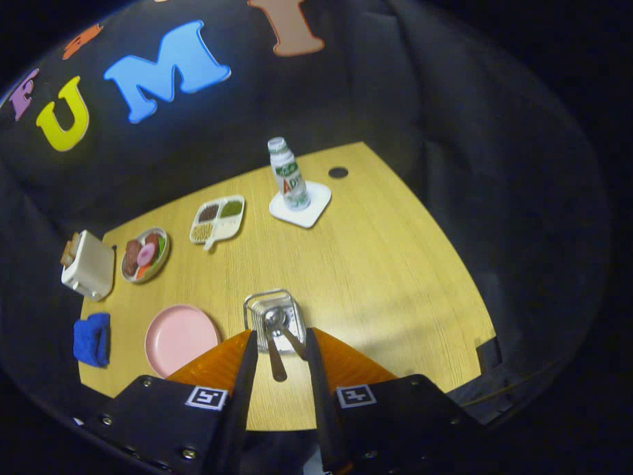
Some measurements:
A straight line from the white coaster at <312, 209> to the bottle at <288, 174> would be 12.5 centimeters long.
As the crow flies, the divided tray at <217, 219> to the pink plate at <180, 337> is 36.5 centimeters.
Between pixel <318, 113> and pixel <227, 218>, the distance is 45.8 centimeters.
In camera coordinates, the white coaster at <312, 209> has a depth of 54.7 centimeters.
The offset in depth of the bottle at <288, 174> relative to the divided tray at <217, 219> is -11.3 centimeters.
